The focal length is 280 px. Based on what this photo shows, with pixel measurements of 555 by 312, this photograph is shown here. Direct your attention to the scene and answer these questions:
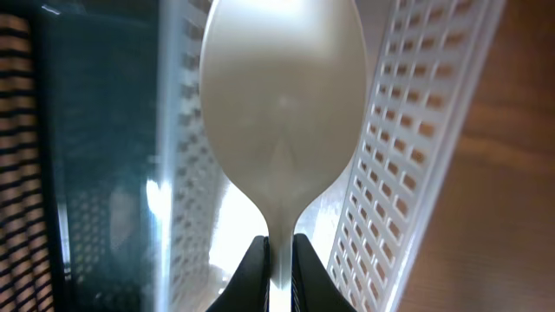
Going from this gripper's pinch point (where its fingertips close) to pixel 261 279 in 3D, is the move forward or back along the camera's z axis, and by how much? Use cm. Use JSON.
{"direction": "back", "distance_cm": 2.8}

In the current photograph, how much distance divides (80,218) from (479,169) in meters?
0.331

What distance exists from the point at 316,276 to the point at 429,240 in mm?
222

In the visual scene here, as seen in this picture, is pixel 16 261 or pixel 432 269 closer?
pixel 16 261

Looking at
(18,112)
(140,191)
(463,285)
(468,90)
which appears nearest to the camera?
(18,112)

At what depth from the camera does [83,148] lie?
0.715ft

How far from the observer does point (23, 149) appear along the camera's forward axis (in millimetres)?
185

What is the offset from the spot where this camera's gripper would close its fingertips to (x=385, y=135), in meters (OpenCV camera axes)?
(0.084, -0.049, 0.120)

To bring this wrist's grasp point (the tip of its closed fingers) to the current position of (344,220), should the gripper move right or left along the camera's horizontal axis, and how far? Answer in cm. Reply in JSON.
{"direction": "right", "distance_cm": 5.9}

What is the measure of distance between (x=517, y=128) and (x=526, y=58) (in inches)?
2.00

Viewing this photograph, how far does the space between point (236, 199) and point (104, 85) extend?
0.429ft

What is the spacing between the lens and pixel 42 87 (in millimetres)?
191

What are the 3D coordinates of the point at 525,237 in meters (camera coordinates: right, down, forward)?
(0.215, 0.071, 0.239)

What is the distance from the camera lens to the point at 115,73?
0.664 ft

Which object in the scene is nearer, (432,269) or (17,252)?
(17,252)

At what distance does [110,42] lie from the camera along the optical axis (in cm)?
19.6

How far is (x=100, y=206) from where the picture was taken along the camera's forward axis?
234 mm

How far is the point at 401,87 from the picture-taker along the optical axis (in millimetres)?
204

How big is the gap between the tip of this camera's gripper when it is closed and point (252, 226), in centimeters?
14.7

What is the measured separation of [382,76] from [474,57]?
65 millimetres

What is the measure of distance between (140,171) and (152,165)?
1.1 cm

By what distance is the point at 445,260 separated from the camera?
0.248 metres

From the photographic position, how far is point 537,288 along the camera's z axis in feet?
0.833

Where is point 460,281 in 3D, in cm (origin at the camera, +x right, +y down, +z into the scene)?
(16.9, 11.5, 25.4)

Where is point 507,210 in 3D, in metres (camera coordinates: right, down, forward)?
(0.194, 0.046, 0.232)

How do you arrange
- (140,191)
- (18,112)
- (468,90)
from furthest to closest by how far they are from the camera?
(140,191), (468,90), (18,112)

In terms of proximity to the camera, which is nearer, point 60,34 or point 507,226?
point 60,34
